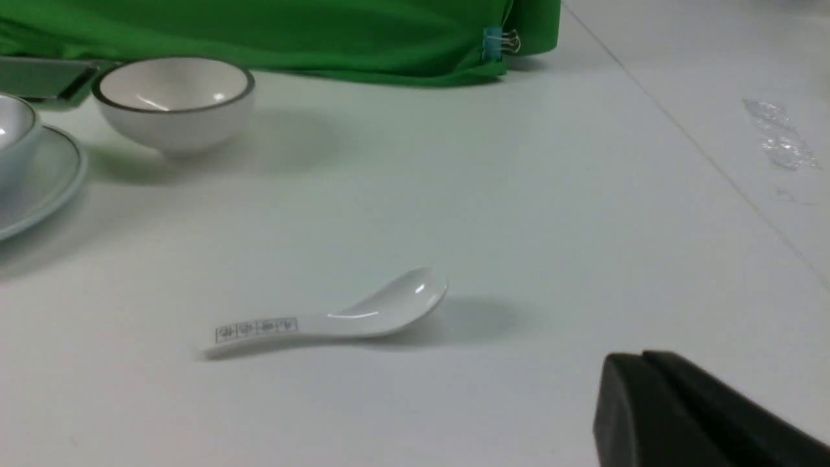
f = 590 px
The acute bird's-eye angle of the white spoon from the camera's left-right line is 14°.
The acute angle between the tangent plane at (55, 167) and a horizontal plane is 9°.
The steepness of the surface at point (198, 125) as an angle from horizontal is 71°.
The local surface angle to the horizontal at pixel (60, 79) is 1°.
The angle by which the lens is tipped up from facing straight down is 55°.
